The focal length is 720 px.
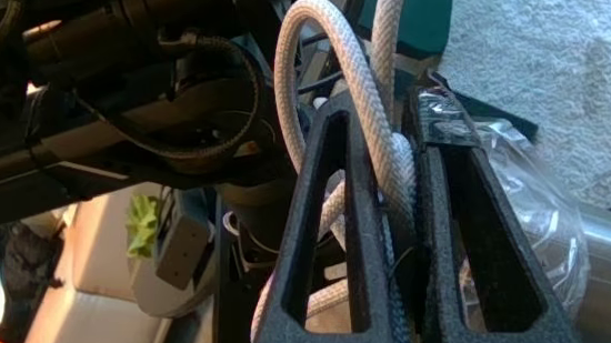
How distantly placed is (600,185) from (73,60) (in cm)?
74.1

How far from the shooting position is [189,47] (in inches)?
14.19

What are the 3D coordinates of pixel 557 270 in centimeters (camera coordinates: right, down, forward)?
(23.2, 9.1, 65.6)

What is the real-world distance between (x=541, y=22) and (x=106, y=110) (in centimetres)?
88.2

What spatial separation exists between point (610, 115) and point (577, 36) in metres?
0.159

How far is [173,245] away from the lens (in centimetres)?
91.8

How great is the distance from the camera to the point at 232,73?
1.270 ft

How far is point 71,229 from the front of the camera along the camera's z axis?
7.380 feet

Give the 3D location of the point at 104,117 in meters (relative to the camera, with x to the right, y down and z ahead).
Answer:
(-0.112, -0.031, 0.401)

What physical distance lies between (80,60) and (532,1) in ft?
3.078

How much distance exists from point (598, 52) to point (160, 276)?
0.673m

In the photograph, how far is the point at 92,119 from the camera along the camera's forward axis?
412 mm

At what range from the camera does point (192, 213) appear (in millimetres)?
910

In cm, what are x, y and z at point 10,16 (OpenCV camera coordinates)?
(-14.5, -7.7, 35.2)

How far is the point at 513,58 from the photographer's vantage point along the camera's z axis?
115.3 cm

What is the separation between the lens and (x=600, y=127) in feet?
3.093

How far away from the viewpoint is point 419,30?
52.10 inches

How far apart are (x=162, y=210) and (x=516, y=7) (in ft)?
2.202
